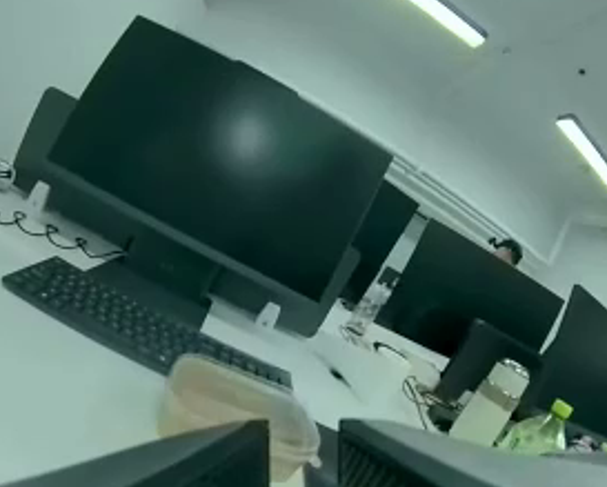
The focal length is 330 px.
d(the spot at pixel 359,385, the tan lidded box at 236,401): 1.1 feet
d(the spot at pixel 443,279, the spot at pixel 296,61): 9.5 feet
d(the spot at pixel 543,103, the spot at pixel 563,374): 10.6 feet
d(the spot at pixel 439,147, the spot at pixel 574,170): 5.6 feet
which farther the tan lidded box at 236,401 vs the spot at pixel 359,385: the spot at pixel 359,385
the spot at pixel 443,279 camera depth: 3.3 feet
range to the spot at pixel 563,374: 2.1 feet
depth reading for the spot at pixel 296,61: 10.2 feet
